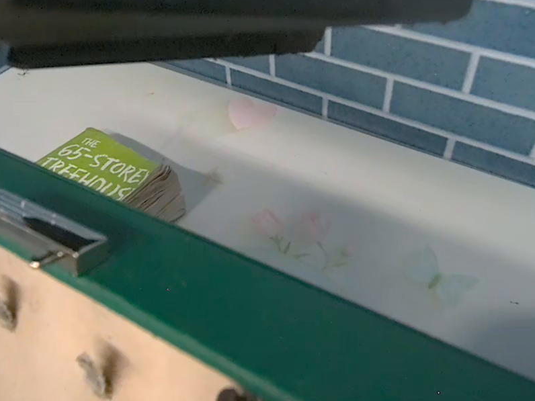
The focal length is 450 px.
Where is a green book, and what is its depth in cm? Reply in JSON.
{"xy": [138, 181], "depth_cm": 32.8}
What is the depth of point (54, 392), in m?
0.139
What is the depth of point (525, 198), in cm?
36.2
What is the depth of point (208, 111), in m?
0.478
